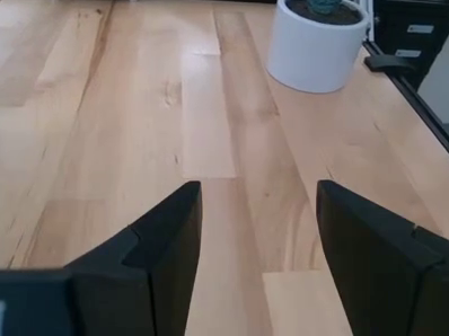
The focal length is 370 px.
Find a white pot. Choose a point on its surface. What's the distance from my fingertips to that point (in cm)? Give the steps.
Where the fingertips would meet: pixel (262, 200), depth ≈ 11.0 cm
White pot: pixel (318, 37), depth ≈ 34.5 cm
Ahead = object depth - fingertip depth = 34.5 - 11.0 = 23.5 cm
Right of the fingertips ≈ 7.5 cm
Down from the fingertips ≈ -11.3 cm
Straight-line distance = sqrt(ahead^2 + right^2 + down^2) = sqrt(23.5^2 + 7.5^2 + (-11.3)^2) = 27.1 cm
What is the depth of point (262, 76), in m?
0.40
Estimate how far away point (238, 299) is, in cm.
21.1
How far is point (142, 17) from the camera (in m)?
0.47
